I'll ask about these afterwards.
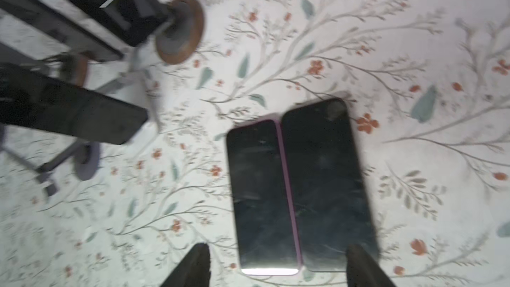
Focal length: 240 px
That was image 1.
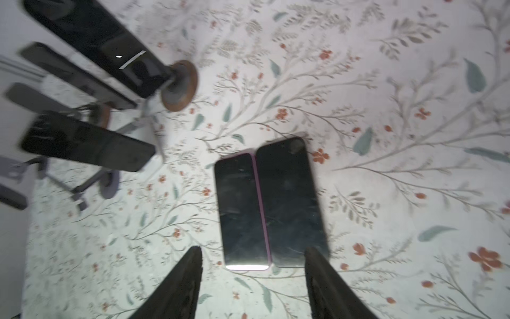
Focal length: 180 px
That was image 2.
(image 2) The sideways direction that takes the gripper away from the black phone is right.
